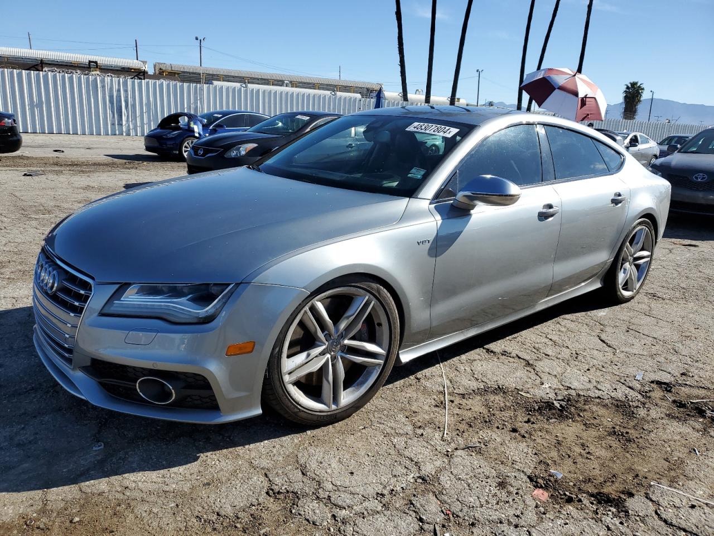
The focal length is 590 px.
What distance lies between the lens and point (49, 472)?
2479 mm

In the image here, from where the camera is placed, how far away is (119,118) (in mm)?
22688

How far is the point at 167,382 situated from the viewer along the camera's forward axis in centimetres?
242

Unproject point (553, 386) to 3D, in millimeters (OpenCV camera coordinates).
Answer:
(1172, 705, 3535)

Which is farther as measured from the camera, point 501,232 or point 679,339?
point 679,339

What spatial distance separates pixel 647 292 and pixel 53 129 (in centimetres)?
2170

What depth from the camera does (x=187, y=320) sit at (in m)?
2.40

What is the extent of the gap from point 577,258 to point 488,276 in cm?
107

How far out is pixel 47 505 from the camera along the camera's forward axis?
2.28 m

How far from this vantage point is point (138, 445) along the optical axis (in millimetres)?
2689

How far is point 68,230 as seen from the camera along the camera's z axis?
9.87 ft

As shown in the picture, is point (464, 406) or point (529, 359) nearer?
point (464, 406)

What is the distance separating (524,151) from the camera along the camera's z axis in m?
3.83

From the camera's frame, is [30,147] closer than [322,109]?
Yes

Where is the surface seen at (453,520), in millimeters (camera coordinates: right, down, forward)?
(377, 990, 2320)

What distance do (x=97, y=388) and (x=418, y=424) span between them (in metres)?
1.53

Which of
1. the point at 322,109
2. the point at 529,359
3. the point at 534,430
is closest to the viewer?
the point at 534,430

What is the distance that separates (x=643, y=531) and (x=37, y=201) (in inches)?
318

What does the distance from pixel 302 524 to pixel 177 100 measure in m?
24.0

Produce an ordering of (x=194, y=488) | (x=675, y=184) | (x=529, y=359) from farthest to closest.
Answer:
(x=675, y=184), (x=529, y=359), (x=194, y=488)

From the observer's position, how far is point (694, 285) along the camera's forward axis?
229 inches

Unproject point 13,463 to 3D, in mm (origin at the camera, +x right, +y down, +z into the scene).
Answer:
(-1458, 830, 2512)

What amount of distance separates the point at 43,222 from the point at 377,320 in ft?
17.5
